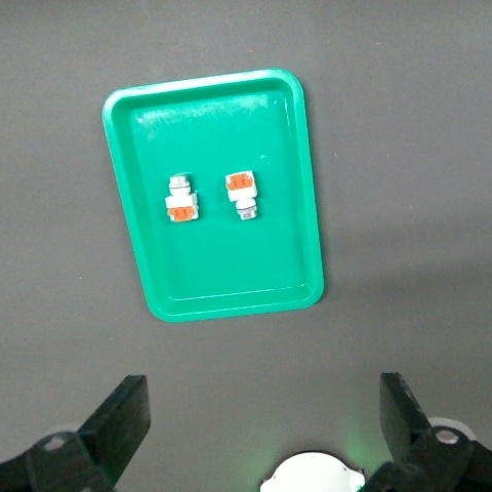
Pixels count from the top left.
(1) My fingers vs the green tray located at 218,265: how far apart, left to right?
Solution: left: 10.0 cm
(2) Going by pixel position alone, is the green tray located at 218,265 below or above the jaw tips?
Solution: above
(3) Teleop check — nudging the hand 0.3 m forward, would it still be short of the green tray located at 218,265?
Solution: yes
